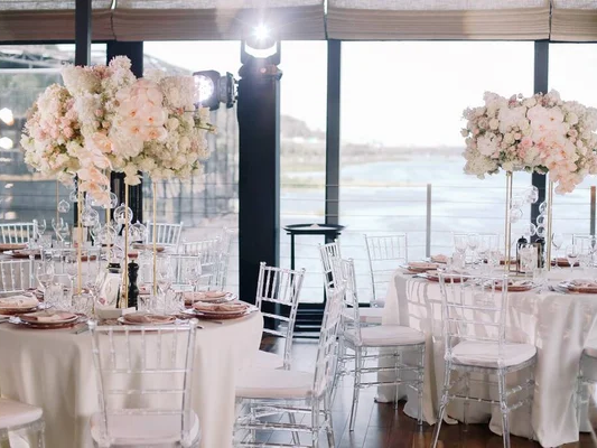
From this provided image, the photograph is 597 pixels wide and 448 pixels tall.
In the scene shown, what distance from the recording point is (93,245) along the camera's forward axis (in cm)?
679

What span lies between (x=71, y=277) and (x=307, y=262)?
10876 millimetres

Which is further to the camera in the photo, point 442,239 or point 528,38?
point 442,239

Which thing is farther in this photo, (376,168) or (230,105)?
(376,168)

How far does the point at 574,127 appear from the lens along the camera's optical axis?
5.39 meters

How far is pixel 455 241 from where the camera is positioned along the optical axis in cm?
607

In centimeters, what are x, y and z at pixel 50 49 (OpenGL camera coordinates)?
(-227, 160, -833)

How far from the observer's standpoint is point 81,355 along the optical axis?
365cm

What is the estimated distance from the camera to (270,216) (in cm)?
781

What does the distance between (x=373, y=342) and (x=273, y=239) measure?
2719 mm

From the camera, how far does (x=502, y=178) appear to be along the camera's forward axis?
11753mm

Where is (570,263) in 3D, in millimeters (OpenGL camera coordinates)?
(1800, -263, -6016)

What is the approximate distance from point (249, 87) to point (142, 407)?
4428 mm

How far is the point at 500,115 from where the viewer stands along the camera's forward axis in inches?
207

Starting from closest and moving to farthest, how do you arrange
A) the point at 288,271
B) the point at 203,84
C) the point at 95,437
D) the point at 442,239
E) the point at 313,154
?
the point at 95,437 → the point at 288,271 → the point at 203,84 → the point at 313,154 → the point at 442,239

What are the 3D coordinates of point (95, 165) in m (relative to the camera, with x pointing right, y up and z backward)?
(-0.84, 0.24, -3.75)

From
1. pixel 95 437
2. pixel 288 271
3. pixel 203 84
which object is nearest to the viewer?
pixel 95 437

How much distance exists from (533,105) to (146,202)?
438 centimetres

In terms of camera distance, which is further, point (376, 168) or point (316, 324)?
point (376, 168)

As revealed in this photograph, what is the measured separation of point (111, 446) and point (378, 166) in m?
11.7

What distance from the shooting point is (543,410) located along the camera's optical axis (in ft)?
16.2

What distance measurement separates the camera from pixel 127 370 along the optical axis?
11.2 ft

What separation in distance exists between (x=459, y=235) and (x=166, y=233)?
3683 mm
